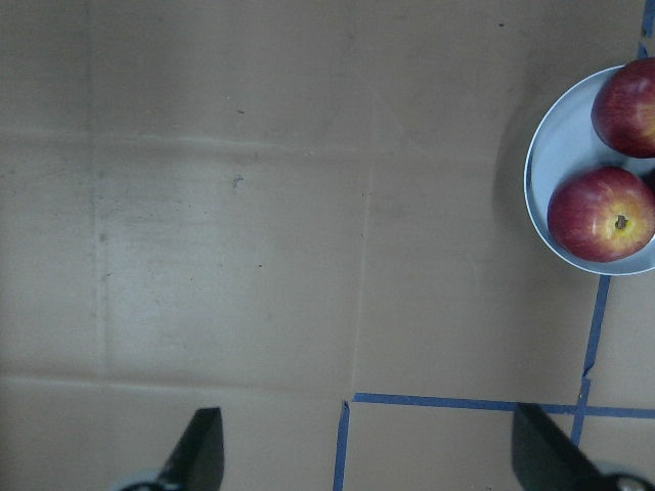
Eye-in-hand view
Report the depth value at the plate @ (x=558, y=174).
About 43.0 cm
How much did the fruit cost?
I can't tell the price of the fruit from a photo.
What's the range from the camera to the surface at (x=183, y=355)?
About 47.0 cm
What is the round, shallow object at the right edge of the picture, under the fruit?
A plate or shallow bowl.
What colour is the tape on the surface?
The tape is blue.
